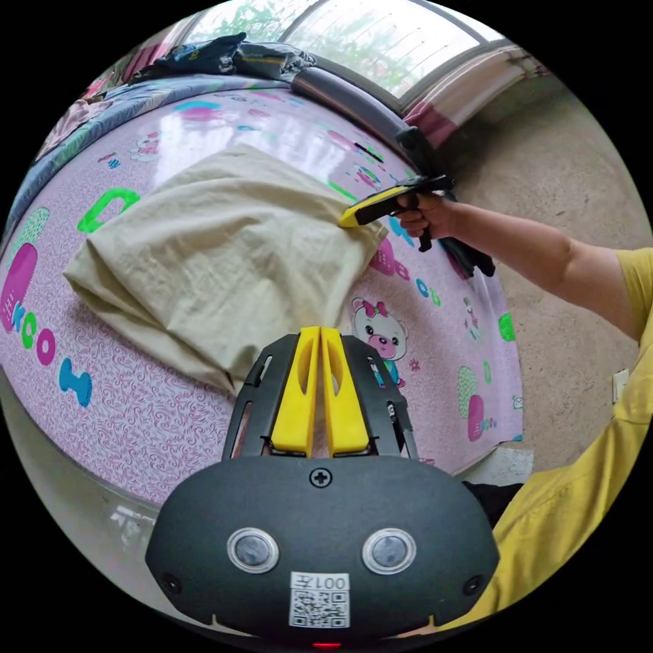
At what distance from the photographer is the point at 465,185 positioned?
94.7 cm

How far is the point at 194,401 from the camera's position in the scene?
0.478 ft

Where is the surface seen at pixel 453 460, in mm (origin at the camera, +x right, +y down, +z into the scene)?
(279, 286, 316)

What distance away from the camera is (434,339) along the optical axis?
36.6 cm

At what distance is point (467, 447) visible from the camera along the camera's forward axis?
0.363 meters

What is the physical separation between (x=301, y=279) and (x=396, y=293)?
196 millimetres

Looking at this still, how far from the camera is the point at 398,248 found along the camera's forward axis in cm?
40.4

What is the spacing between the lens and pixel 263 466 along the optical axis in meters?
0.048

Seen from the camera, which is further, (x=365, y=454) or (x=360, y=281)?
(x=360, y=281)

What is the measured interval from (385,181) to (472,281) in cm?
56.7

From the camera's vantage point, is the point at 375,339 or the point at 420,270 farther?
the point at 420,270

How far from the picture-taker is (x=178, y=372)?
0.473ft

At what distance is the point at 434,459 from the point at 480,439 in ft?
1.002

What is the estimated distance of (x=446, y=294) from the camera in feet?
1.582

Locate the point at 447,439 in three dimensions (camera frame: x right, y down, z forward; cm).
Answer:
(25.0, 22.5, 31.8)

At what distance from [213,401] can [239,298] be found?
0.350 ft

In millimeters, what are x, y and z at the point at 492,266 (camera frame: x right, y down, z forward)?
(715, -287, 620)

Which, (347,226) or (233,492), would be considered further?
(347,226)

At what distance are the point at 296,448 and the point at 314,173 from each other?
49.2 cm

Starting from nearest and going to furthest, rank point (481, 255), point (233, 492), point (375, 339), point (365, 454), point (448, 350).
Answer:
point (233, 492), point (365, 454), point (375, 339), point (448, 350), point (481, 255)

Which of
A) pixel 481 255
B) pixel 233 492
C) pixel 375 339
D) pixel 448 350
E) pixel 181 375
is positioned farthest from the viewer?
pixel 481 255

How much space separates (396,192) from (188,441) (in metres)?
0.389

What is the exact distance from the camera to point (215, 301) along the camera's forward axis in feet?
0.563
